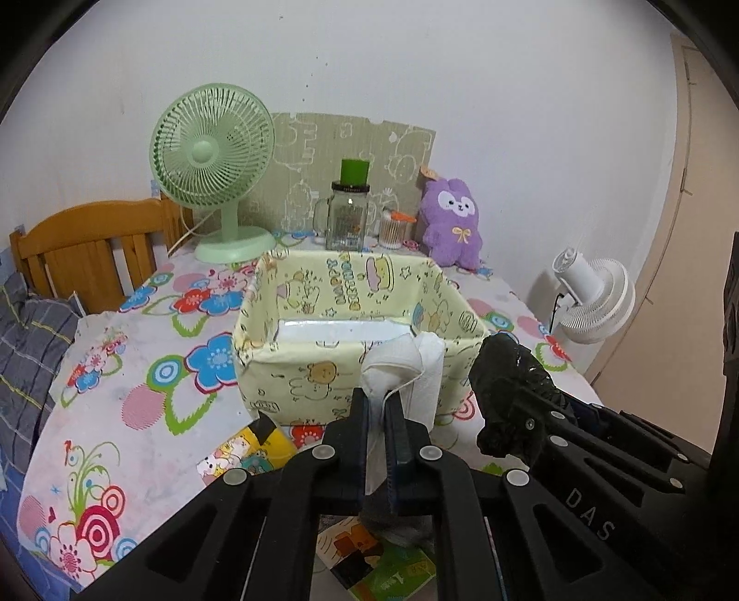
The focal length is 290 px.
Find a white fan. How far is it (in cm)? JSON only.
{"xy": [601, 289], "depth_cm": 60.7}
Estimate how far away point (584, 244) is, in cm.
75.0
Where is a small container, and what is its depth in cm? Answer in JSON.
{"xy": [393, 222], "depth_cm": 56.2}
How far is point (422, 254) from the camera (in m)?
0.600
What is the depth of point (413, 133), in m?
0.530
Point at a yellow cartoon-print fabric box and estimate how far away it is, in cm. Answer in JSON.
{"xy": [299, 383], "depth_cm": 18.9}
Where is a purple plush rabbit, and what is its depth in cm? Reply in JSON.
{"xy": [452, 238], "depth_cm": 54.3}
